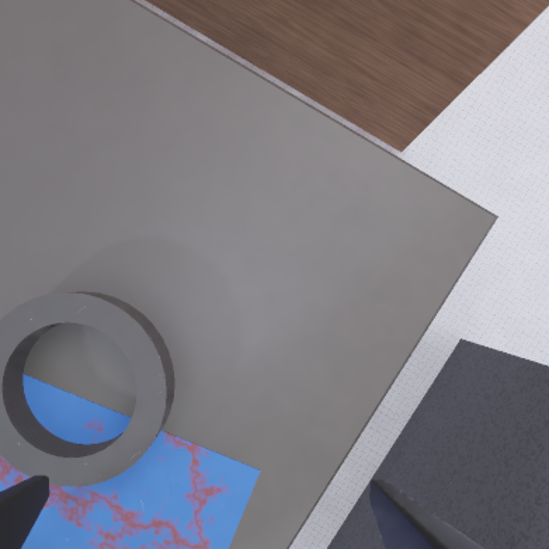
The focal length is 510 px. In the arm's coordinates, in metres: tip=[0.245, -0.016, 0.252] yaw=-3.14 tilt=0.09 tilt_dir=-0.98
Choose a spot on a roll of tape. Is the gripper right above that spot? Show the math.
Roll of tape: at (17, 416)
Spot straight below the gripper: (242, 380)
Offset right in the picture ≈ -0.128 m
Offset up in the picture ≈ -0.022 m
Picture right, in the arm's axes = (cos(yaw), sin(yaw)) = (cos(-3.14), sin(-3.14)) = (-1.000, -0.002)
Picture up, in the arm's axes = (-sin(yaw), cos(yaw)) = (0.002, -1.000)
Move = offset right × picture right + offset up × picture up = -0.128 × (-1.000, -0.002) + (-0.022) × (0.002, -1.000) = (0.128, 0.022) m
Goal = tip + move = (0.245, -0.016) + (0.128, 0.022) = (0.373, 0.006) m
Distance to move = √(0.128² + 0.022²) = 0.130 m
Lined up (within 0.02 m)? 0.130 ≥ 0.02, so no
